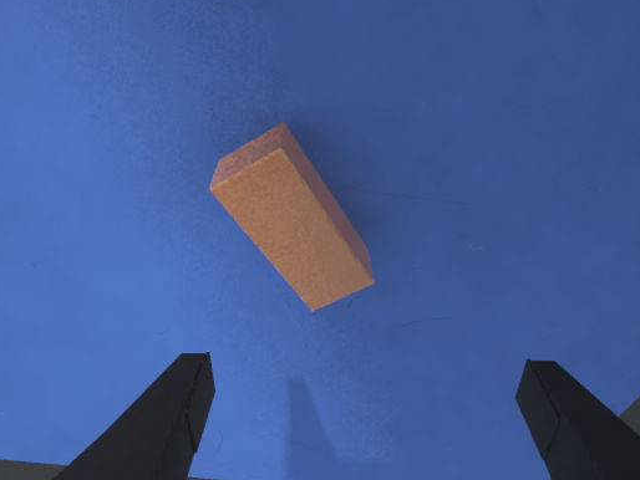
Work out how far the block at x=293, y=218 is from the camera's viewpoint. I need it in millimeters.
Roughly 132 millimeters.
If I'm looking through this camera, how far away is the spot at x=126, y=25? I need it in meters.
0.120 meters, roughly.
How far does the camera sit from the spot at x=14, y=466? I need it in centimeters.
Somewhere near 24.3 centimeters.
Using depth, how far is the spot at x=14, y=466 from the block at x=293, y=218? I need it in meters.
roughly 0.230 meters
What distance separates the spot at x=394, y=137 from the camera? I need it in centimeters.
It's 14.0 centimeters away.
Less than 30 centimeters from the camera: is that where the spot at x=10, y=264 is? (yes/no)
yes
